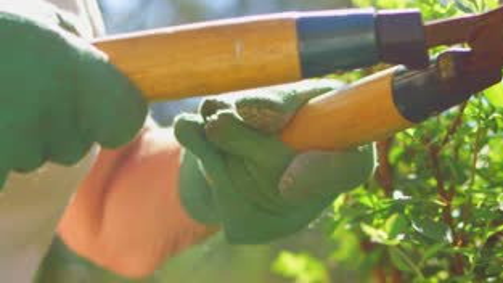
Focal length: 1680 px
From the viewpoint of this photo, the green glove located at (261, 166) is 1.052 meters away.
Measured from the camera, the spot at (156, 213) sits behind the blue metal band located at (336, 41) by 0.416 meters.
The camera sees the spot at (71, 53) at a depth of 0.941 meters.
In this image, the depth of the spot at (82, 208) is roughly 1.419 meters.
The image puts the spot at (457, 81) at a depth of 0.943 meters.
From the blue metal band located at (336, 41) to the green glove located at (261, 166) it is 0.148 meters.
